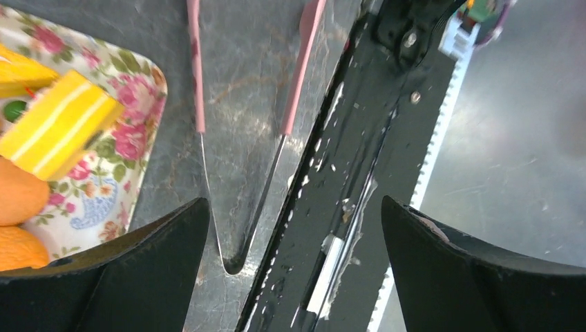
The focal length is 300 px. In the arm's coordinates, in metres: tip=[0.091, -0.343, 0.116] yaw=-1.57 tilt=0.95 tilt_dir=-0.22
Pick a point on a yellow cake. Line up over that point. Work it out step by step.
Yellow cake: pixel (45, 143)
Going straight down, the gripper lands at: (257, 193)
Gap right in the image ≈ -0.134 m
Gap up in the image ≈ 0.034 m
Image right, in the arm's axes = (cos(yaw), sin(yaw)) = (cos(-1.57), sin(-1.57)) = (0.001, -1.000)
Image up, in the arm's axes = (-sin(yaw), cos(yaw)) = (1.000, 0.001)
Move = gap right × image right + gap up × image up = -0.134 × (0.001, -1.000) + 0.034 × (1.000, 0.001) = (0.034, 0.134) m
Target = tip + move = (0.091, -0.343) + (0.034, 0.134) = (0.125, -0.209) m
Length of the move = √(0.034² + 0.134²) = 0.138 m
Lined up already (within 0.02 m)? 0.138 ≥ 0.02, so no
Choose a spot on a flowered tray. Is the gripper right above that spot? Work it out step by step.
Flowered tray: pixel (84, 217)
Going straight down, the gripper lands at: (257, 193)
Gap right in the image ≈ -0.123 m
Gap up in the image ≈ -0.015 m
Image right, in the arm's axes = (cos(yaw), sin(yaw)) = (cos(-1.57), sin(-1.57)) = (0.001, -1.000)
Image up, in the arm's axes = (-sin(yaw), cos(yaw)) = (1.000, 0.001)
Move = gap right × image right + gap up × image up = -0.123 × (0.001, -1.000) + (-0.015) × (1.000, 0.001) = (-0.015, 0.123) m
Target = tip + move = (0.091, -0.343) + (-0.015, 0.123) = (0.076, -0.220) m
Length of the move = √((-0.015)² + 0.123²) = 0.124 m
Lined up (within 0.02 m)? 0.124 ≥ 0.02, so no
